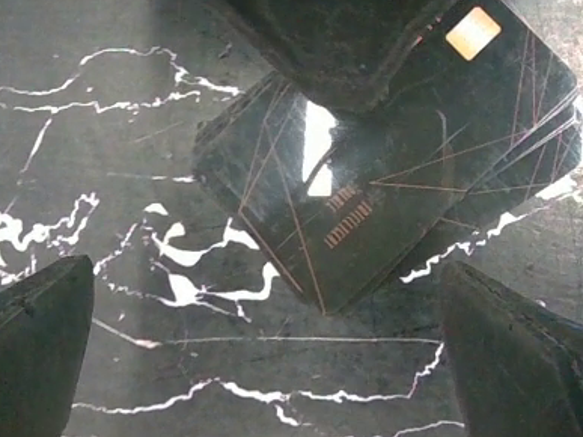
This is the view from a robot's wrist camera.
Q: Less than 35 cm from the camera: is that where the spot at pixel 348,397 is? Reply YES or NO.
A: YES
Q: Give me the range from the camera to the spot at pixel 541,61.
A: 15.7 cm
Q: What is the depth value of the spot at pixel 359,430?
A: 18.4 cm
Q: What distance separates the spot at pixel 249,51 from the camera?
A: 17.7 cm
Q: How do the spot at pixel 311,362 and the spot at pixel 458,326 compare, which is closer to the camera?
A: the spot at pixel 458,326
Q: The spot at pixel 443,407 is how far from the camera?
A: 18.0 cm
